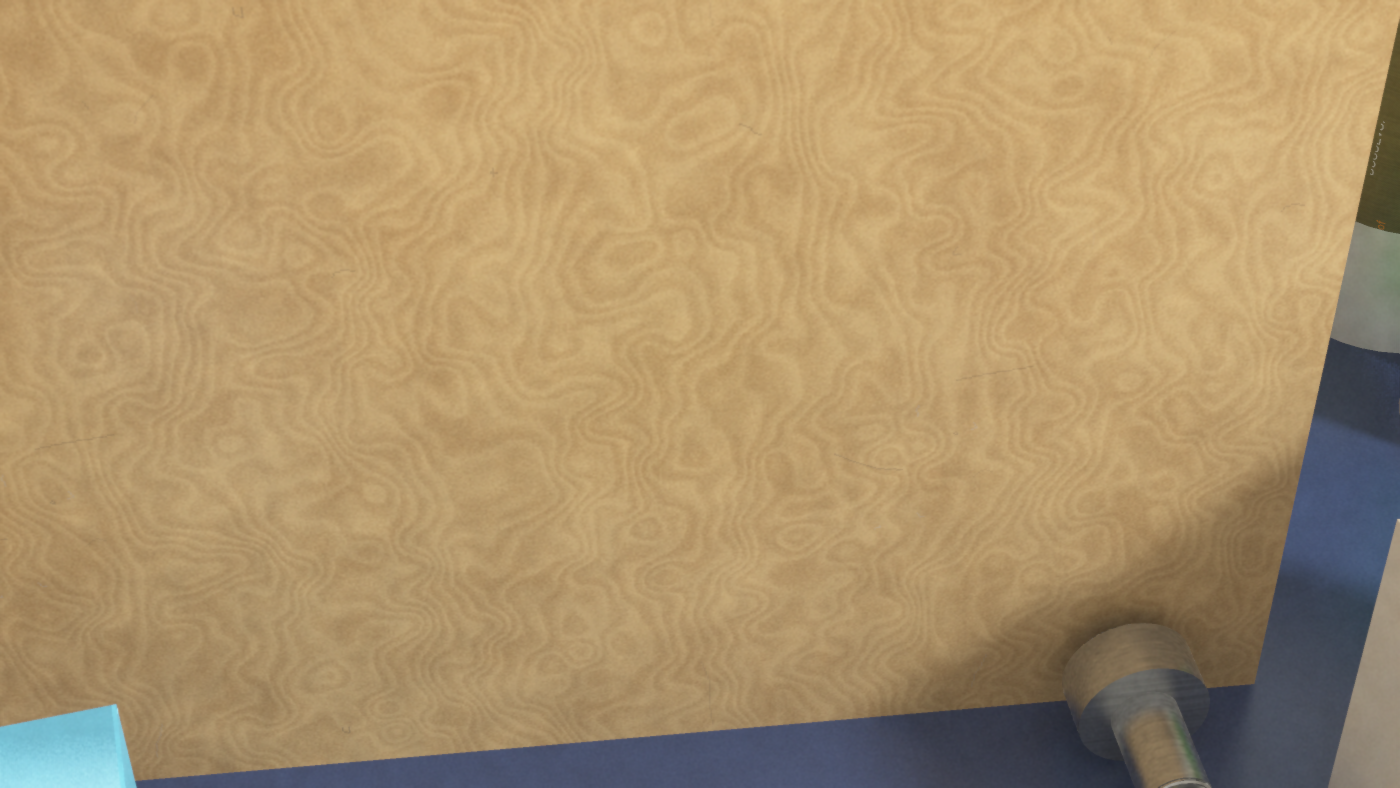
[request] distance from camera to point (33, 374)?
[reply] About 45.5 cm
[request] What is the depth value of point (445, 438)?
[reply] About 47.7 cm
[request] Please compute the straight-line distance between point (787, 515) and point (855, 609).
[reply] About 3.4 cm
